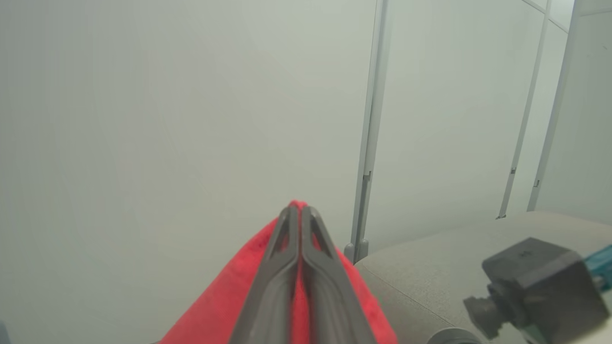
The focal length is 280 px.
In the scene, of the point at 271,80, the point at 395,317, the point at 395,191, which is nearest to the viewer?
the point at 395,317

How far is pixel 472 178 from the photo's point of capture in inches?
52.33

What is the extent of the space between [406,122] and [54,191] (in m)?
1.019

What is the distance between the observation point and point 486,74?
1.201m

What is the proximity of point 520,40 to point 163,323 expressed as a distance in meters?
1.788

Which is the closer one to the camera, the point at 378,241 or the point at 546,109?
the point at 378,241

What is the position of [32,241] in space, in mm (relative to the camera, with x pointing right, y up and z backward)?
(-557, -140, -529)

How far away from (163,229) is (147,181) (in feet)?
0.408

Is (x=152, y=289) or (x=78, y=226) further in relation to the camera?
(x=152, y=289)

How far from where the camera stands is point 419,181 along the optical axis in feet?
3.725

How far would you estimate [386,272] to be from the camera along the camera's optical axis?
0.629 meters

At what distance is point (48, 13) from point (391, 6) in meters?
0.852

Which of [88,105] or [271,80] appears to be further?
[271,80]

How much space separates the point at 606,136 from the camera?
48.12 inches

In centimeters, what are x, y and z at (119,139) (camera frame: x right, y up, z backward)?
(-39.6, 6.9, -58.6)

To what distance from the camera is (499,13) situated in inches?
45.55

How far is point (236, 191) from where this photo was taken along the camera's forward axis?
29.44 inches

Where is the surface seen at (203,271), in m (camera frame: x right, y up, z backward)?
(-0.280, -0.274, -0.737)

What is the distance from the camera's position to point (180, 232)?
2.252 feet

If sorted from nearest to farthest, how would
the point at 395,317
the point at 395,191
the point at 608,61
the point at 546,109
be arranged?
the point at 395,317 → the point at 395,191 → the point at 608,61 → the point at 546,109

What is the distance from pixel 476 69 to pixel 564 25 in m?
0.716

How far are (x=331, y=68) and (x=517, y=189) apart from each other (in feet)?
4.605

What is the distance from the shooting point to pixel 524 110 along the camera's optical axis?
1.437 metres
